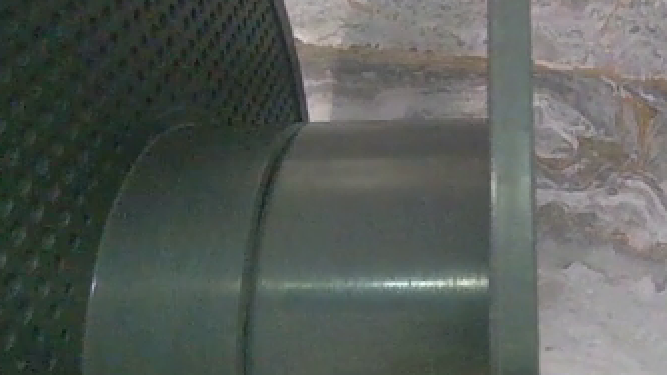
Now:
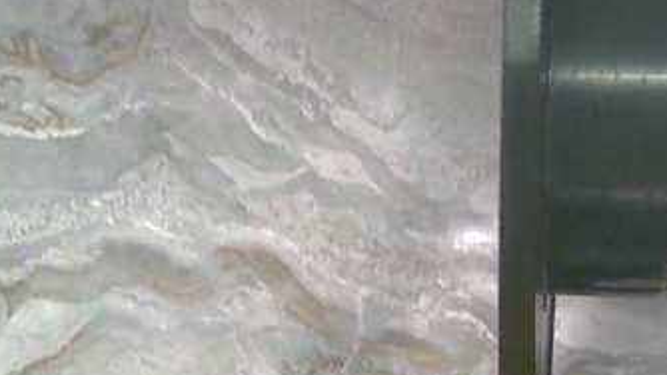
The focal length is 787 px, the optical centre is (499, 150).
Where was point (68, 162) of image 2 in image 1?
out of view
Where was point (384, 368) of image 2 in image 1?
out of view
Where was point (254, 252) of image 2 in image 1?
out of view
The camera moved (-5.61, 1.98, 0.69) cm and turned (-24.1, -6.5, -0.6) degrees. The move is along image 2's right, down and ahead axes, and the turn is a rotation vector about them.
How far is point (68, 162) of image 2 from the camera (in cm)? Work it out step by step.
Same point in image 1: out of view, so can't triangulate
Depth by eye ≈ 30.0 cm
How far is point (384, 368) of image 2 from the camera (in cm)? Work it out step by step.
Same point in image 1: out of view, so can't triangulate
Depth by eye ≈ 31.7 cm
